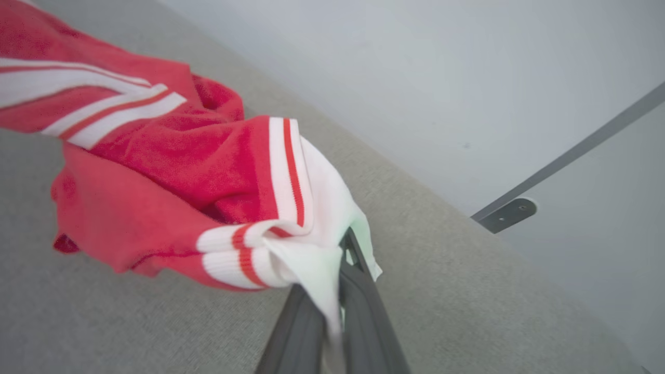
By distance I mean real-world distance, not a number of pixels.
**Question:** Please give distance of the spot at pixel (262, 27) from the spot at pixel (133, 37). No need to be exact. Write numbers in words.
**Answer:** twenty-three centimetres

**Question:** Which object, the spot at pixel (133, 37) or the spot at pixel (436, 283), has more distance to the camera?
**Answer:** the spot at pixel (133, 37)

**Question:** For this image, determine the depth of the spot at pixel (364, 53). No need to be exact. Write numbers in words.
**Answer:** forty-one centimetres

**Question:** Find the distance between the spot at pixel (555, 77) and the camera. No need to be exact. Write numbers in words.
**Answer:** twenty-nine centimetres

**Question:** How far apart, point to point, are the spot at pixel (480, 69) and the spot at pixel (568, 216)? No need to be exact. Write numbers in words.
**Answer:** thirty-one centimetres

**Question:** Say the depth of the spot at pixel (480, 69). No need to be exact. Write numbers in words.
**Answer:** thirty-three centimetres

